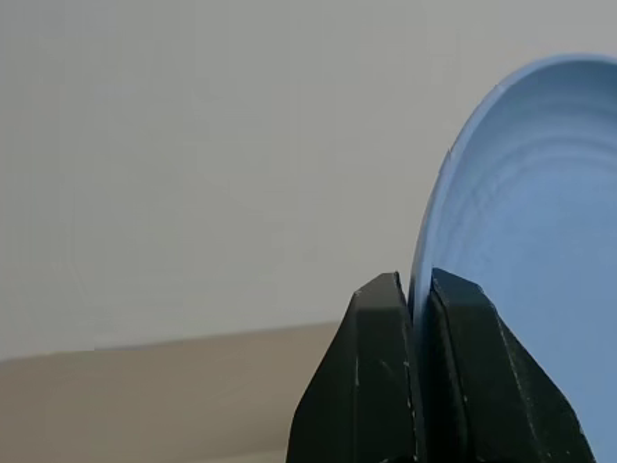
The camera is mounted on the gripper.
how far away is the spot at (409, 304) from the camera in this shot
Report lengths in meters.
It's 0.088 meters away.

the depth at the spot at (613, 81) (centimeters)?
Somewhere near 16.7 centimeters.

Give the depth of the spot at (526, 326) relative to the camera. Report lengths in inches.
I'd say 5.0 inches.

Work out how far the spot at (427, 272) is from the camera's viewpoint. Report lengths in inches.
Close to 3.6 inches.

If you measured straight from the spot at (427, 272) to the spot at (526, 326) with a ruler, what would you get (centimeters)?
Best guess: 4.9 centimeters.

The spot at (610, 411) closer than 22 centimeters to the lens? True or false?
True

